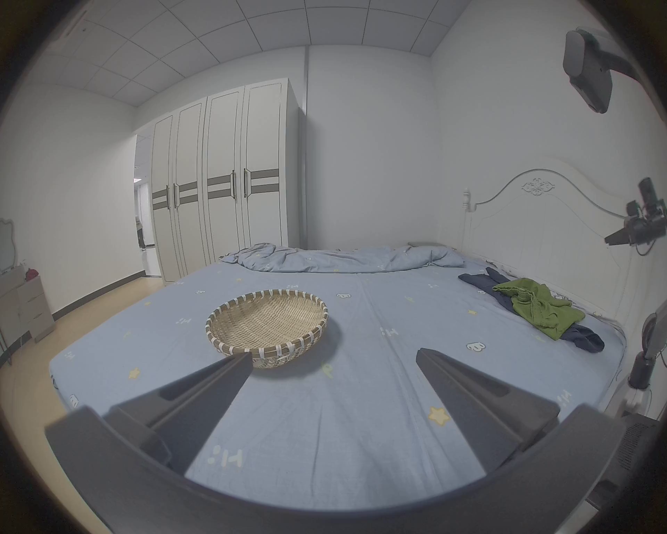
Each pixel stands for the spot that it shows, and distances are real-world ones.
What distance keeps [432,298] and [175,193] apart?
2.187m

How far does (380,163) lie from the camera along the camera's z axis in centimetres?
171.6

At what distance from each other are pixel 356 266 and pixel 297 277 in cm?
32.1

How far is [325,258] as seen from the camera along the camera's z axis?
101.5 centimetres

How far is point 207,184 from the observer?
1296 millimetres

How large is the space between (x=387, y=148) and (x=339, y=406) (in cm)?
212.2

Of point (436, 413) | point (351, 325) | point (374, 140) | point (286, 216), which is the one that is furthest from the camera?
point (374, 140)

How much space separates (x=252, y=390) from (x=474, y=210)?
1.741 metres

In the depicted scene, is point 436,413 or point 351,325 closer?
point 436,413

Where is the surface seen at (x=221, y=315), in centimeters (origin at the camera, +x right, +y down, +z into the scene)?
(-29.1, 12.5, 40.4)

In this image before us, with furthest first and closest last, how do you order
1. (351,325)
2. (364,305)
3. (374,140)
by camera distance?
(374,140), (364,305), (351,325)

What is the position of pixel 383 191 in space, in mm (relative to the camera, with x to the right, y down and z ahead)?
(522, -804, 1800)

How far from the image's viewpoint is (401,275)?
87.5cm

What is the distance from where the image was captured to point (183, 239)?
1.429 metres

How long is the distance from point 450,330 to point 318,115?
217.3cm

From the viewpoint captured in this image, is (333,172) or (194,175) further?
(333,172)

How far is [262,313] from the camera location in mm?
491

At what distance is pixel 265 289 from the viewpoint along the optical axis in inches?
27.71

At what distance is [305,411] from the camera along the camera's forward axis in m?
0.238

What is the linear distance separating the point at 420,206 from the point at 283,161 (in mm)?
1483

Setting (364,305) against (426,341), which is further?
(364,305)

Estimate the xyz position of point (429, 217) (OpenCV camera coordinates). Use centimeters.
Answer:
(108.7, -55.8, 187.1)

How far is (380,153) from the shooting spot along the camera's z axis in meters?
1.683
